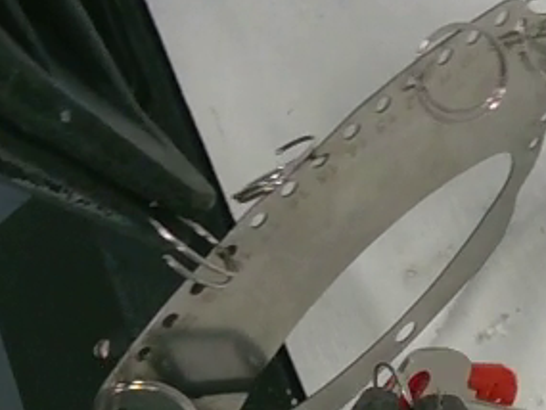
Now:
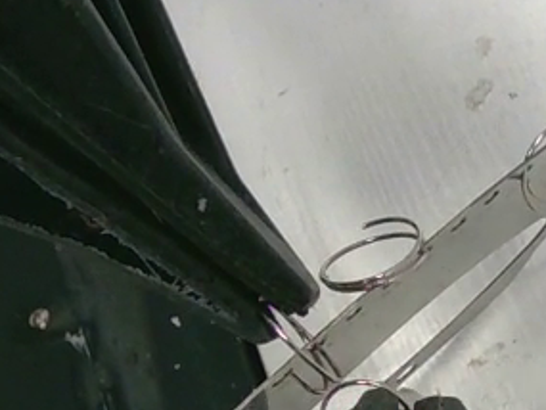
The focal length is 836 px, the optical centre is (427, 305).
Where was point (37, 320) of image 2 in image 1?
[100, 350]
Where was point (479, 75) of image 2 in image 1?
hidden
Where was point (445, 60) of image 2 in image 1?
hidden
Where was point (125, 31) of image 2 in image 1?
[17, 20]
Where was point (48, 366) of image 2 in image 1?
hidden
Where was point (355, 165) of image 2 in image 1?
hidden
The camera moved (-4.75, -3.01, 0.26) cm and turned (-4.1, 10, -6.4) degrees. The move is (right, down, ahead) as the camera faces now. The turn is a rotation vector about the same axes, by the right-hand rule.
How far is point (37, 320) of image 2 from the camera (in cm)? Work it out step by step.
Same point in image 1: (100, 350)
Lens distortion: small
With the camera's turn undone = (100, 350) rotated by (4.1, -10, 6.4) degrees = (-82, 243)
Parallax in x = -82 − 37 = -119 px
Pixels from centre = -82 − 427 = -509 px
Depth = (focal length × move right − pixels from centre × move ahead) ÷ parallax = (836 × (-4.75) − (-509) × 0.26) ÷ (-119) = (-3971 − (-132.34)) ÷ (-119) = -3838.66 ÷ (-119) = 32.3 cm
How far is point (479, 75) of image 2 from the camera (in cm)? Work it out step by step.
Same point in image 1: hidden, so can't triangulate
Depth by eye ≈ 29.0 cm
